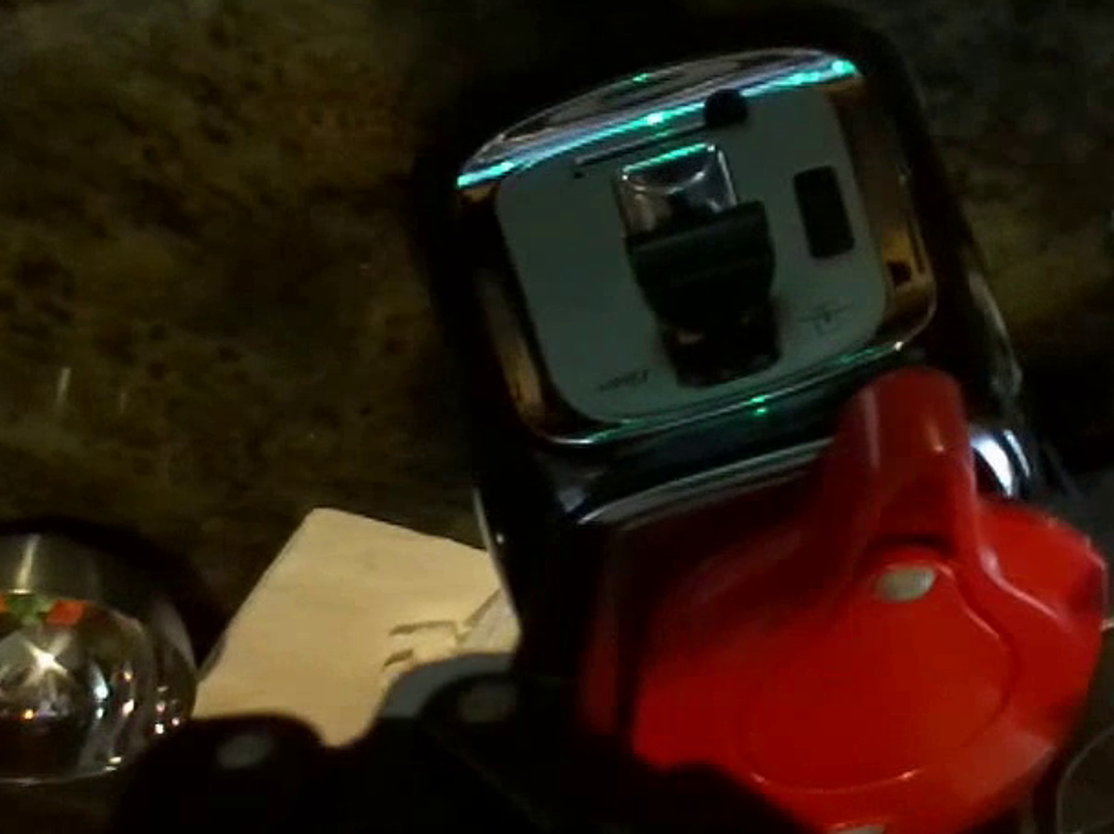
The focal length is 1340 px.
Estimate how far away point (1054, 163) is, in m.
0.510
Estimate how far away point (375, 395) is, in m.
0.524
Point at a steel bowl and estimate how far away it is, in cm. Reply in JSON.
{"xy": [26, 567], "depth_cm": 51.1}
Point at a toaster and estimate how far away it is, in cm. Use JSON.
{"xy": [686, 262], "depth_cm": 33.6}
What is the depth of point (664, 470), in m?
0.330
